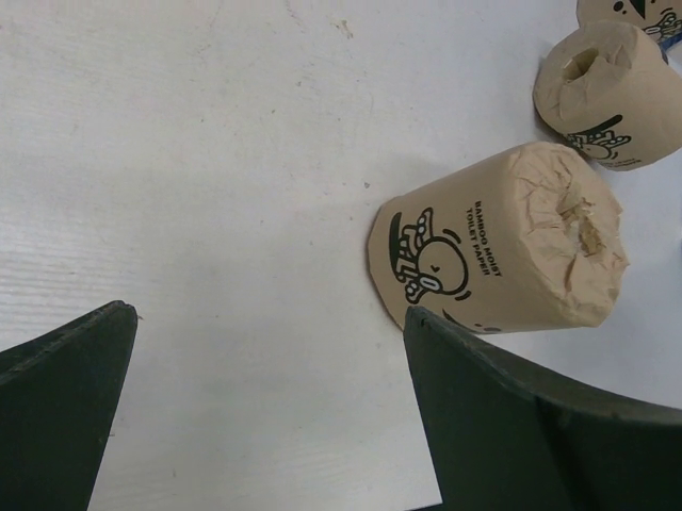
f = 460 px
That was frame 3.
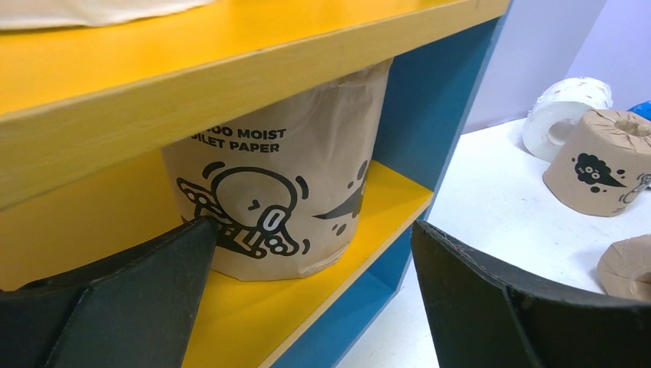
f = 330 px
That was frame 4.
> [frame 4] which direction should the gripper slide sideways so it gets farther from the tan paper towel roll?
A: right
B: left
B
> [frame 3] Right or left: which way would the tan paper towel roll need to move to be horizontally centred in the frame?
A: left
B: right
A
